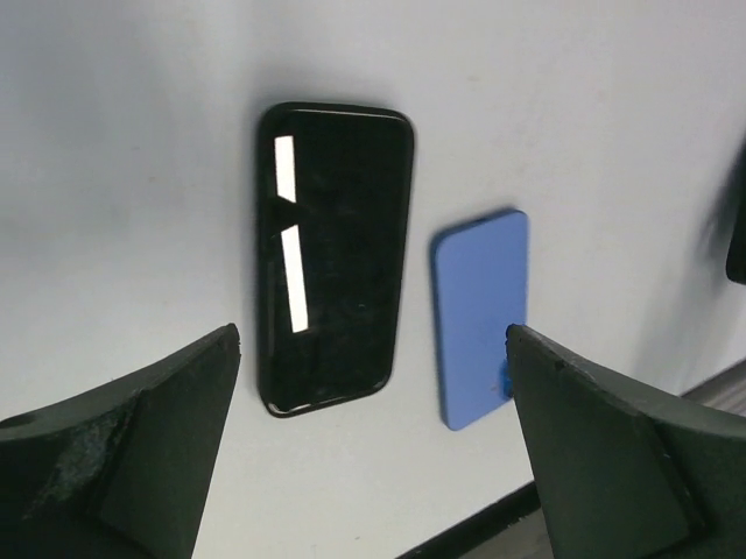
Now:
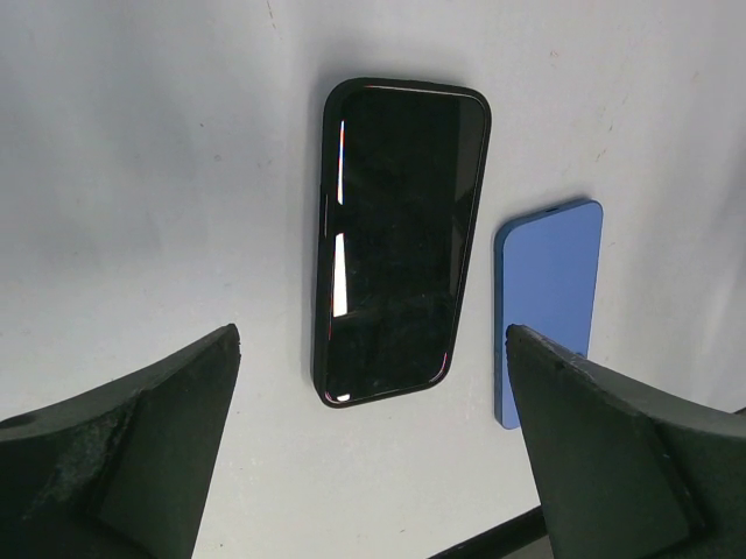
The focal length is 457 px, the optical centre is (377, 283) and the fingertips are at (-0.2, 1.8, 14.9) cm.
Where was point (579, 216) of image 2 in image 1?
[507, 225]
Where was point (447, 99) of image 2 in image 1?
[374, 121]
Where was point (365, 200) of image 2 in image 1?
[300, 216]
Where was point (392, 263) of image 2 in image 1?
[329, 275]
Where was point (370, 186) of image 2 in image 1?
[304, 202]
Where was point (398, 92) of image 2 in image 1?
[328, 115]
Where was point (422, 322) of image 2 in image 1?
[363, 330]
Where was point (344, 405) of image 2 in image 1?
[290, 415]
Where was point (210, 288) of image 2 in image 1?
[147, 297]
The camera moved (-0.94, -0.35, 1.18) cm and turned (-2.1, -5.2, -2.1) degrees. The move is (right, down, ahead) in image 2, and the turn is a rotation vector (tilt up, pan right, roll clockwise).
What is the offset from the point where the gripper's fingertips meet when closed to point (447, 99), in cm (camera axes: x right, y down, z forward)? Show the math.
Same point in image 1: (374, 121)
Lens distortion: small
Corrected for the turn = (374, 121) rotated by (2.1, 5.2, 2.1) degrees = (422, 102)
Parallax in x = 422 − 447 = -25 px
Pixels from centre = 422 − 377 = 45 px
Depth = (focal length × move right − pixels from centre × move ahead) ÷ parallax = (457 × (-0.94) − 45 × 1.18) ÷ (-25) = (-429.58 − 53.1) ÷ (-25) = -482.68 ÷ (-25) = 19.3 cm
Right of the camera = (x − centre x) × depth ÷ focal length = (447 − 377) × 19.3 ÷ 457 = 3.0 cm
Down from the camera = (y − centre y) × depth ÷ focal length = (99 − 283) × 19.3 ÷ 457 = -7.8 cm
Offset = (right, down, depth) − fingertips = (3.0, -7.8, 19.3) − (-0.2, 1.8, 14.9) = (3.2, -9.6, 4.4) cm
Between the fingers? no
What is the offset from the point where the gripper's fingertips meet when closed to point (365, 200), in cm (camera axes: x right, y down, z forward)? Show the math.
Same point in image 1: (300, 216)
Lens distortion: small
Corrected for the turn = (300, 216) rotated by (2.1, 5.2, 2.1) degrees = (345, 198)
Parallax in x = 345 − 365 = -20 px
Pixels from centre = 345 − 377 = -32 px
Depth = (focal length × move right − pixels from centre × move ahead) ÷ parallax = (457 × (-0.94) − (-32) × 1.18) ÷ (-20) = (-429.58 − (-37.76)) ÷ (-20) = -391.82 ÷ (-20) = 19.6 cm
Right of the camera = (x − centre x) × depth ÷ focal length = (365 − 377) × 19.6 ÷ 457 = -0.5 cm
Down from the camera = (y − centre y) × depth ÷ focal length = (200 − 283) × 19.6 ÷ 457 = -3.6 cm
Offset = (right, down, depth) − fingertips = (-0.5, -3.6, 19.6) − (-0.2, 1.8, 14.9) = (-0.3, -5.4, 4.7) cm
Between the fingers? no
